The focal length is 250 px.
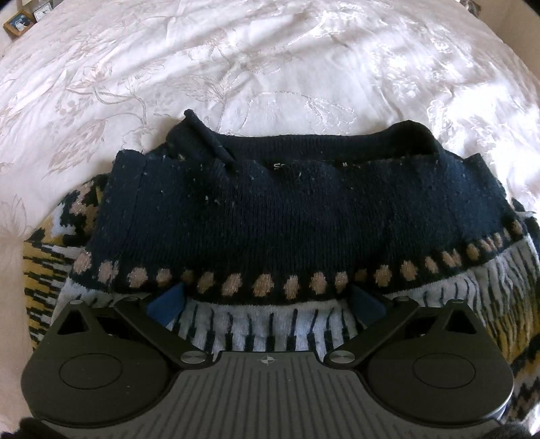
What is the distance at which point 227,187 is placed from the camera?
11.9 centimetres

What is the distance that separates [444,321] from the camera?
65mm

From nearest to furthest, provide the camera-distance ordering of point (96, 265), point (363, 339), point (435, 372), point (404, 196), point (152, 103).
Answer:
point (435, 372)
point (363, 339)
point (96, 265)
point (404, 196)
point (152, 103)

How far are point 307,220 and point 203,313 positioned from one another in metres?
0.065

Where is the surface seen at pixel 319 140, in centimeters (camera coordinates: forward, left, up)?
(15.3, -3.4, 5.4)

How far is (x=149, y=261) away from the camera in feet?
0.351

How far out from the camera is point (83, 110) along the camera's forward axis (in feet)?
0.526

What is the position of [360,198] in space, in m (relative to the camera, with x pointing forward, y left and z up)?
(0.122, -0.049, 0.013)

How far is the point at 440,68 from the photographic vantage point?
8.66 inches

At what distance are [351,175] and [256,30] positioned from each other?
0.682ft

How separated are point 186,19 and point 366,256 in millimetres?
326

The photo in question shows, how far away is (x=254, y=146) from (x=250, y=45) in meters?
0.136

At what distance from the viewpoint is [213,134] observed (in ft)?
0.459

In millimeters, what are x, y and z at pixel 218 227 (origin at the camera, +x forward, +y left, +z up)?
(113, 22, -1)

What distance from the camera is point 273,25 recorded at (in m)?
0.218

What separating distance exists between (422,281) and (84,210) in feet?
0.633

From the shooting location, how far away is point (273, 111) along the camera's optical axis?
0.537 feet

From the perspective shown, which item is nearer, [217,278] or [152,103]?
[217,278]

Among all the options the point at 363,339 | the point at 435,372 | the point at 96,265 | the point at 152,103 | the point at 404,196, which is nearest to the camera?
the point at 435,372

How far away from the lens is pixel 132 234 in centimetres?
10.7

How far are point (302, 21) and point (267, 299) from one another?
30.5 cm

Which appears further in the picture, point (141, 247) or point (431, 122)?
point (431, 122)
